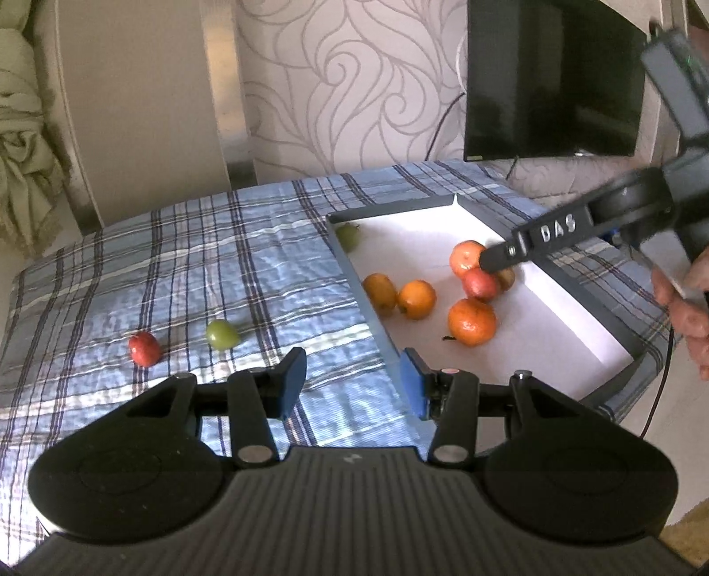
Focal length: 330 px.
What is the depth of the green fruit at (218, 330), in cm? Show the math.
Real size ~ 2.8 cm
Endpoints: (211, 321), (231, 348)
Size in pixels = sqrt((231 - 211)**2 + (348 - 321)**2) = 34 px
Distance from the camera = focal length * real size / size in pixels = 330 * 2.8 / 34 = 27.2 cm
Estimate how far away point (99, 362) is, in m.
0.250
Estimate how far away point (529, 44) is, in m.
0.547
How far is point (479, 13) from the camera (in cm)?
48.0
